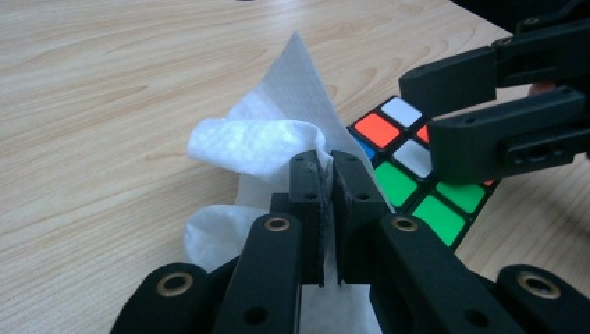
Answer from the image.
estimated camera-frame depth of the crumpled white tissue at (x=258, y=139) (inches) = 3.6
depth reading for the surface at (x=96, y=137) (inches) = 6.5
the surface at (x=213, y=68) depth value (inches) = 8.6
